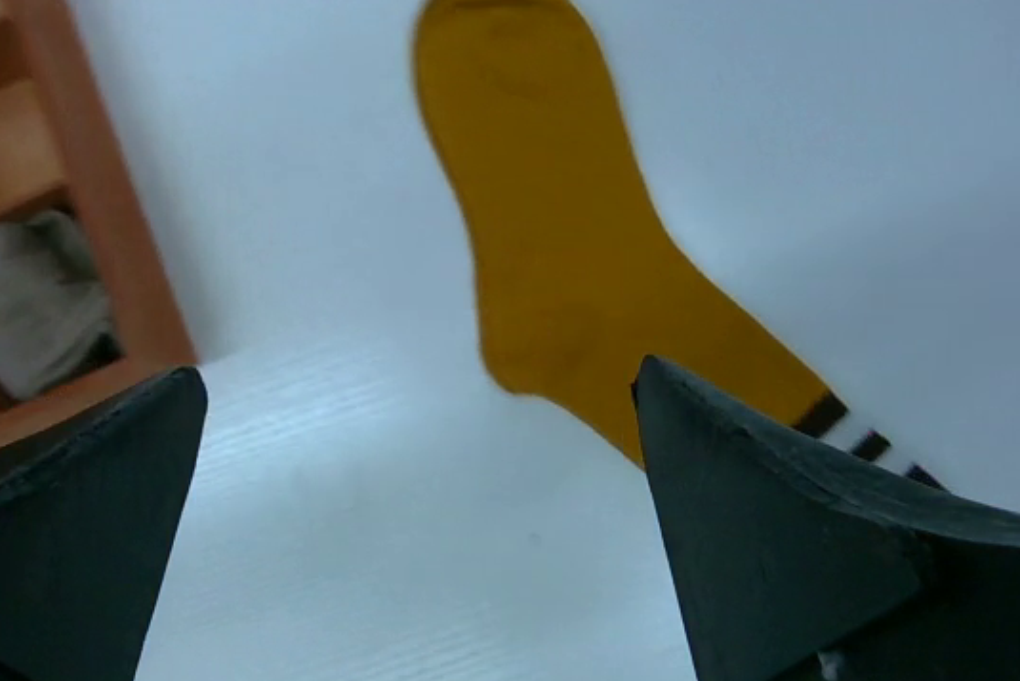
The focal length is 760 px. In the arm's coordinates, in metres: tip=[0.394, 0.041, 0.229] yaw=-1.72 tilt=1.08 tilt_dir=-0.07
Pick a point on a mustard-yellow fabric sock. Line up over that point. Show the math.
Mustard-yellow fabric sock: pixel (586, 287)
Going straight down, the gripper lands at: (501, 412)
Offset right in the picture ≈ 0.039 m
Offset up in the picture ≈ 0.051 m
Picture right, in the arm's axes = (cos(yaw), sin(yaw)) = (cos(-1.72), sin(-1.72)) = (-0.149, -0.989)
Picture up, in the arm's axes = (-sin(yaw), cos(yaw)) = (0.989, -0.149)
Move = offset right * picture right + offset up * picture up = 0.039 * (-0.149, -0.989) + 0.051 * (0.989, -0.149) = (0.045, -0.046) m
New position = tip + move = (0.394, 0.041) + (0.045, -0.046) = (0.439, -0.005) m
Distance to move = sqrt(0.045^2 + (-0.046)^2) = 0.064 m
Already lined up (within 0.02 m)? 0.064 >= 0.02, so no
